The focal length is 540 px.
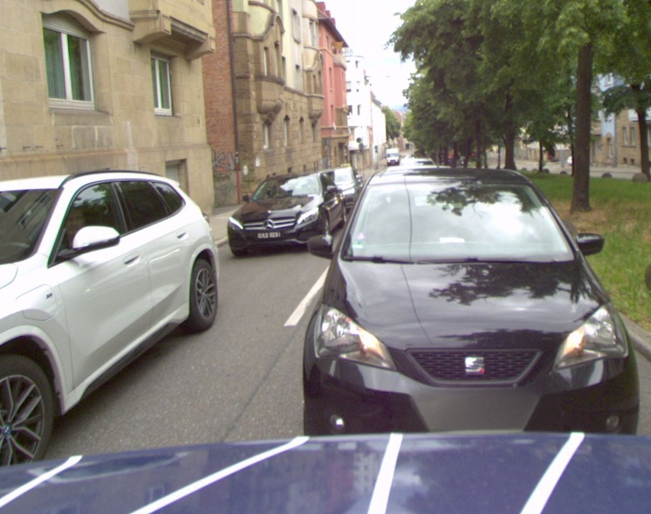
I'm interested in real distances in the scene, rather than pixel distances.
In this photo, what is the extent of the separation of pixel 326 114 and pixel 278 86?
2033 centimetres

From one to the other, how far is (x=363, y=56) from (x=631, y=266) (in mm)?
68555

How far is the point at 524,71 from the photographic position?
36.1 feet

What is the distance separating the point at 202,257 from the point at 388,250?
2.17 meters

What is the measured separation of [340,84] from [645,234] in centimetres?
4237

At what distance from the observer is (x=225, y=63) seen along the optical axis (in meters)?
22.0

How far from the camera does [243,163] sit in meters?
22.8

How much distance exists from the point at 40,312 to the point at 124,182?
10079 millimetres

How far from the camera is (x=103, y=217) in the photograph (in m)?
4.23

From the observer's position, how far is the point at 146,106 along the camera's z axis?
1392cm

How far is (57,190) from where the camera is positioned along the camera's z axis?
1062 centimetres

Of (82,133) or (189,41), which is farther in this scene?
(189,41)

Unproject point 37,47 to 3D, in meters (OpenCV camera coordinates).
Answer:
(-5.16, -3.84, 10.00)

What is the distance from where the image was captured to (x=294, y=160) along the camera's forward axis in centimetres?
2972

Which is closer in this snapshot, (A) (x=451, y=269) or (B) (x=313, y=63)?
(A) (x=451, y=269)

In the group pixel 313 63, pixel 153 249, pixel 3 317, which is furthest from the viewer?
pixel 313 63

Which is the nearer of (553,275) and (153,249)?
(553,275)

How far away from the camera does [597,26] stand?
22.9 ft

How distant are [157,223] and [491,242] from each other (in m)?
2.98

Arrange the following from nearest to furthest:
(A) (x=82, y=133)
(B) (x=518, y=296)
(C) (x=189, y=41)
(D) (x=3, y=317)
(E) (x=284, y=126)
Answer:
(B) (x=518, y=296)
(D) (x=3, y=317)
(A) (x=82, y=133)
(C) (x=189, y=41)
(E) (x=284, y=126)

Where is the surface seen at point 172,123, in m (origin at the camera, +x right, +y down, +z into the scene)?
(-4.22, -3.81, 15.37)

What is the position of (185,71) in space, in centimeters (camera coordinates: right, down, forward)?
(-414, -558, 1609)

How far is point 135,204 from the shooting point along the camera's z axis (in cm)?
492
